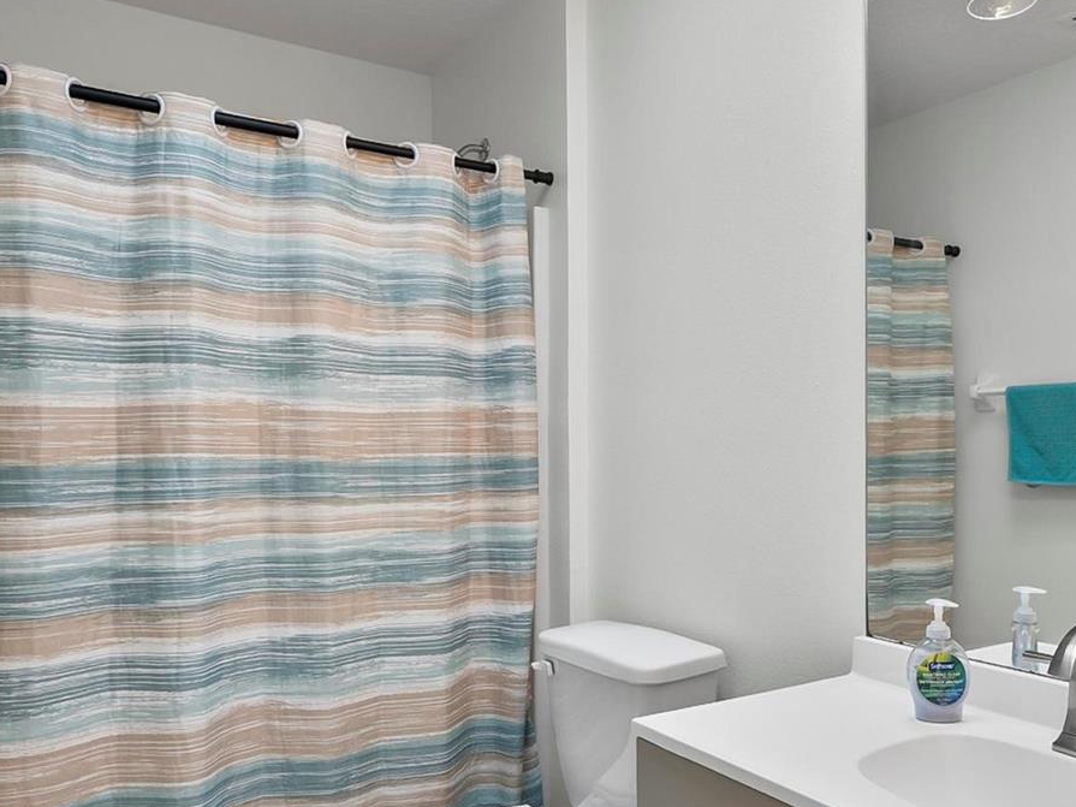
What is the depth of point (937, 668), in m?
1.20
